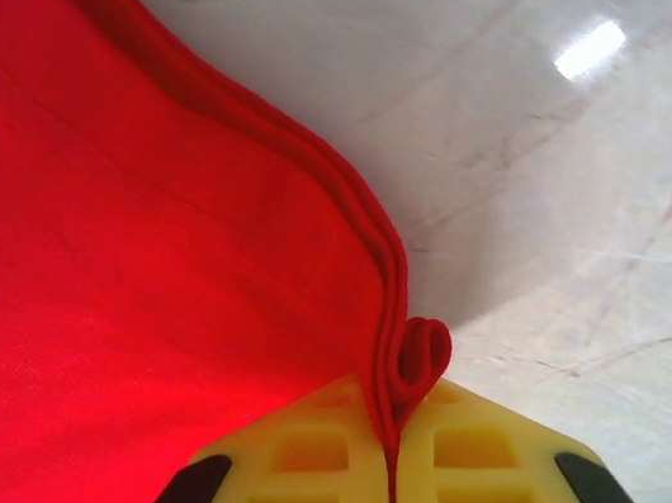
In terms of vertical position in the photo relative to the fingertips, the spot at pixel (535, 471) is further down.
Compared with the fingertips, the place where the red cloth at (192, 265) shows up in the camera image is higher.
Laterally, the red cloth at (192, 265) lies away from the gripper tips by 3 cm left.
